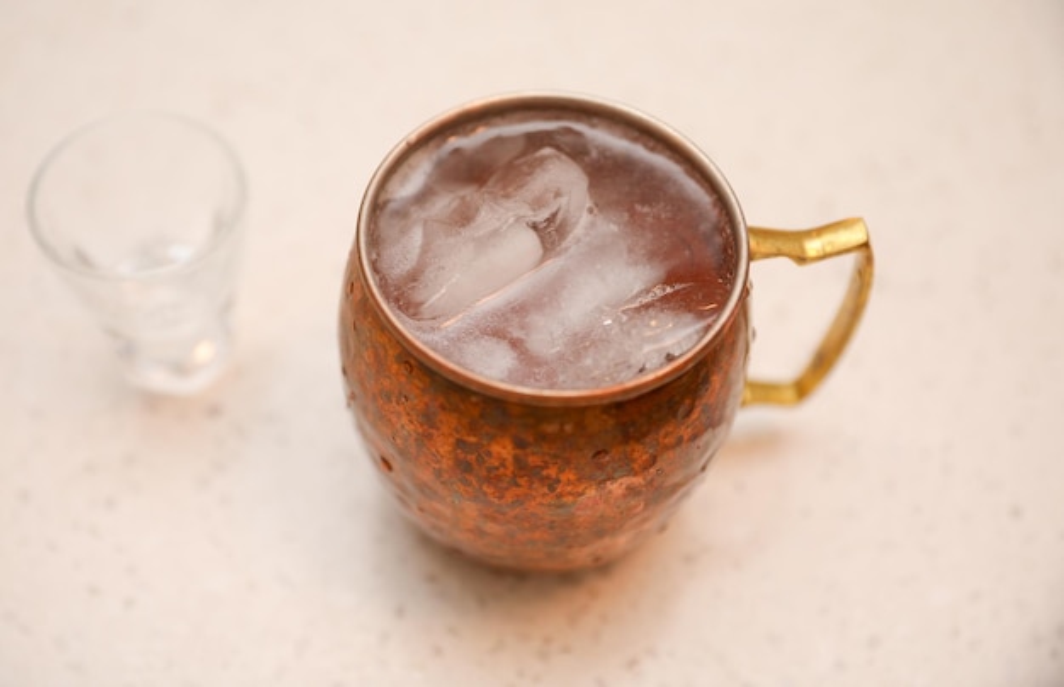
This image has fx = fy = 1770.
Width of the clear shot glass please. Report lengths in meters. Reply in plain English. Close to 0.050 m.
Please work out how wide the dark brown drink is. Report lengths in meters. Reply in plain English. It's about 0.077 m across.
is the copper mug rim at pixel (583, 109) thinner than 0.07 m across No
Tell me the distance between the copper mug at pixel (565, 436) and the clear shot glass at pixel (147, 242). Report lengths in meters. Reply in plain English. It's about 0.170 m.
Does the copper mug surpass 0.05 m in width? Yes
